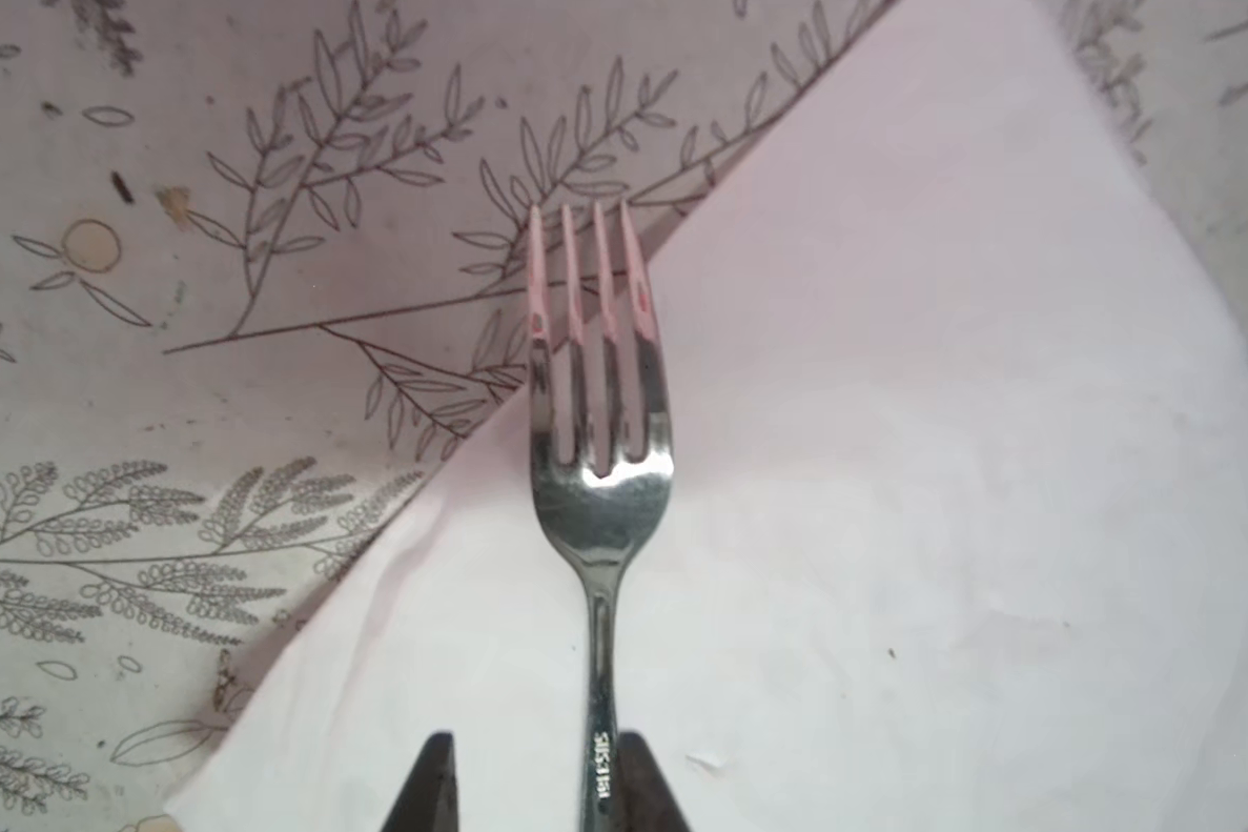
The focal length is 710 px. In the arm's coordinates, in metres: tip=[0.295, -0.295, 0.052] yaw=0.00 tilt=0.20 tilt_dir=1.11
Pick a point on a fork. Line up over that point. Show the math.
Fork: at (602, 458)
Where the gripper would land: (511, 593)
Offset right in the picture ~ 0.014 m
Offset up in the picture ~ 0.030 m
Picture right, in the arm's axes = (cos(yaw), sin(yaw)) = (cos(0.00), sin(0.00)) = (1.000, 0.000)
Picture up, in the arm's axes = (-sin(yaw), cos(yaw)) = (0.000, 1.000)
Move = offset right * picture right + offset up * picture up = 0.014 * (1.000, 0.000) + 0.030 * (0.000, 1.000) = (0.014, 0.030) m
Target = tip + move = (0.295, -0.295) + (0.014, 0.030) = (0.309, -0.265) m
Length of the move = sqrt(0.014**2 + 0.030**2) = 0.033 m
Lined up already (within 0.02 m)? 0.033 >= 0.02, so no
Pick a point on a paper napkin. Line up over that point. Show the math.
Paper napkin: at (977, 527)
Where the gripper would land: (511, 593)
Offset right in the picture ~ 0.090 m
Offset up in the picture ~ 0.009 m
Picture right, in the arm's axes = (cos(yaw), sin(yaw)) = (cos(0.00), sin(0.00)) = (1.000, 0.000)
Picture up, in the arm's axes = (-sin(yaw), cos(yaw)) = (0.000, 1.000)
Move = offset right * picture right + offset up * picture up = 0.090 * (1.000, 0.000) + 0.009 * (0.000, 1.000) = (0.090, 0.009) m
Target = tip + move = (0.295, -0.295) + (0.090, 0.009) = (0.385, -0.286) m
Length of the move = sqrt(0.090**2 + 0.009**2) = 0.090 m
Lined up already (within 0.02 m)? 0.090 >= 0.02, so no
